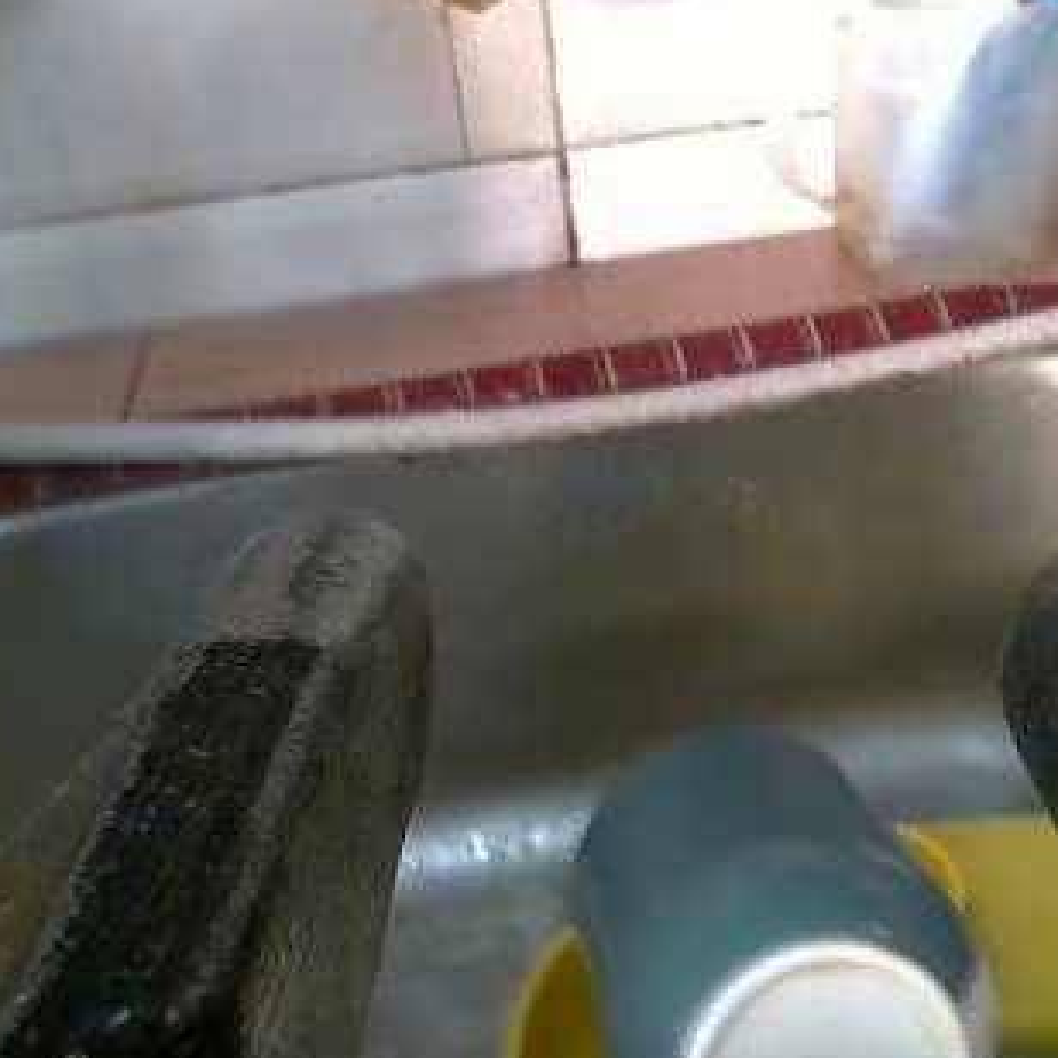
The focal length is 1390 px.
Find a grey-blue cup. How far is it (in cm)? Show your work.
Position in the image: (791, 977)
Endpoints: (600, 1020), (967, 928)
Span in the image = √((967 − 600)² + (1020 − 928)²) = 378 px
Actual span ≈ 7.3 cm
Distance from the camera = focal length × actual span / span in the image = 1390 × 7.3 / 378 = 26.8 cm
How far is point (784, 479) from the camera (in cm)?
37.4
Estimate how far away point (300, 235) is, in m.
0.41
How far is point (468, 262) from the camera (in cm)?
42.2
